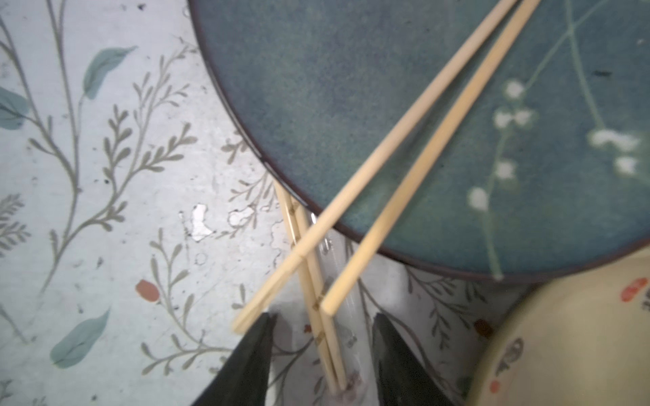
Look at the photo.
From the jaws, the blue plate at column 531, row 200 is off to the right as seen in the photo.
Sliding the cream plate at column 567, row 353 over to the blue plate at column 531, row 200 would move it in the image in this vertical direction: up.
The sideways direction that takes the gripper toward the cream plate at column 567, row 353 is right.
